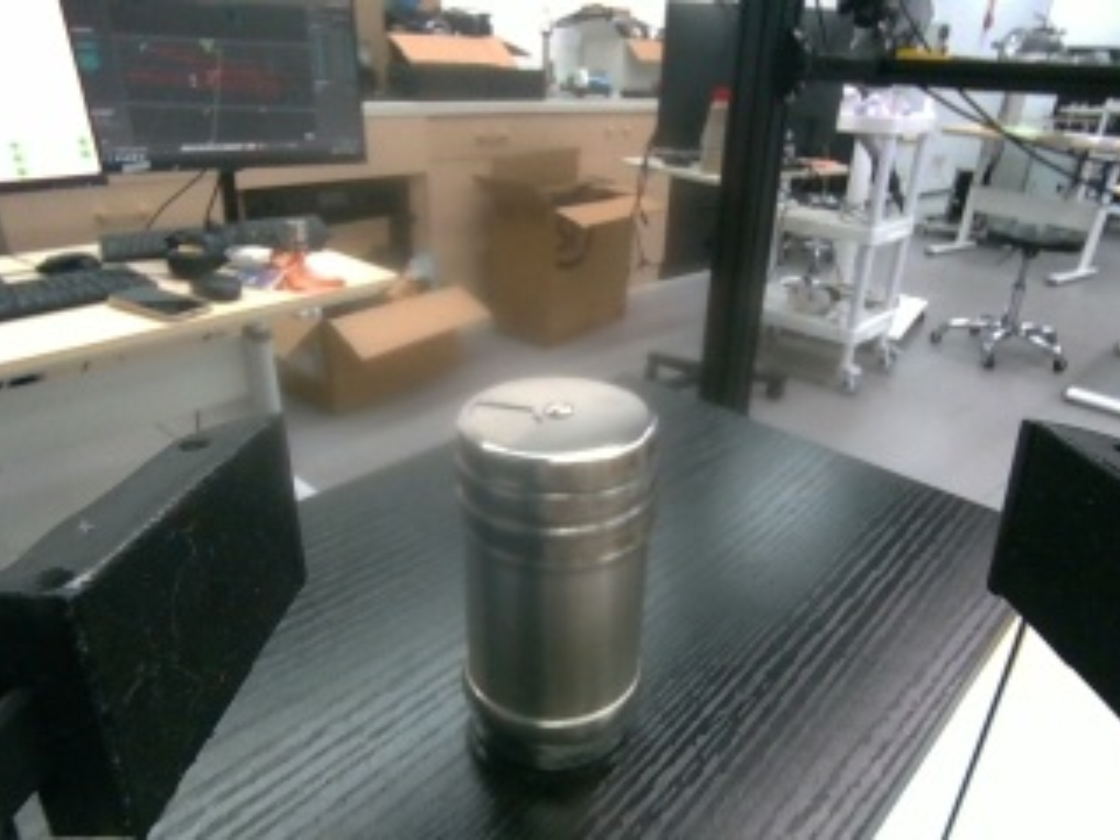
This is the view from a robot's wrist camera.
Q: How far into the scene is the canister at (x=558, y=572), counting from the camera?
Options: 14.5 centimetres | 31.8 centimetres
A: 14.5 centimetres
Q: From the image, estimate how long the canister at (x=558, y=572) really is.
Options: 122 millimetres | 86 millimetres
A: 86 millimetres
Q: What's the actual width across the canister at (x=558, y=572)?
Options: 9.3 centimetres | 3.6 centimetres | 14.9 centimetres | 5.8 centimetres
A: 3.6 centimetres
